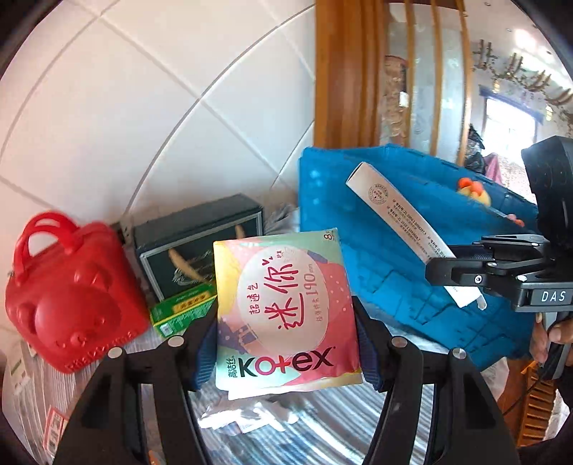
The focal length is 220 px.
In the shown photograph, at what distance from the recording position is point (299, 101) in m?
0.70

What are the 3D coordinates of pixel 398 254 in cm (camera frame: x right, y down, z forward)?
(17.6, 2.1, 31.0)

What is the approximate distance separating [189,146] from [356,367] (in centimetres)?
59.5

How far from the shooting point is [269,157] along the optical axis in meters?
0.73

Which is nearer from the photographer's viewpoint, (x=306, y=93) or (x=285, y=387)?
(x=285, y=387)

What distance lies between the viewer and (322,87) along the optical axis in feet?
2.09

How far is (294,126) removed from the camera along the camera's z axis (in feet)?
2.43

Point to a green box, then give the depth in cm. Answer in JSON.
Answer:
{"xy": [183, 311], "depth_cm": 36.6}

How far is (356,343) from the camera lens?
87 millimetres

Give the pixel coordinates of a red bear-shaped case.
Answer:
(68, 297)

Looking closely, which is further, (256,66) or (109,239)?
(256,66)

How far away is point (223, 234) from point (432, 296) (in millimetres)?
389

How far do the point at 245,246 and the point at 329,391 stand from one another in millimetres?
318

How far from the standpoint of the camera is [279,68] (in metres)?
0.57

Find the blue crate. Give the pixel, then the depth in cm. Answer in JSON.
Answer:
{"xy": [394, 258], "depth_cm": 31.7}

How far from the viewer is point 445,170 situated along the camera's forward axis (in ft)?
1.56

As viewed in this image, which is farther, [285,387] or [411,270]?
[411,270]

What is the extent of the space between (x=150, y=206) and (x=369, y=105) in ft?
3.12

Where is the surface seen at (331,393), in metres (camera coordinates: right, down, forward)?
(0.076, 0.247, 0.290)

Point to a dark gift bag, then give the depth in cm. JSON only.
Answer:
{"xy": [197, 247], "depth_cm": 38.9}

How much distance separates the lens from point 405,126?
1044 millimetres
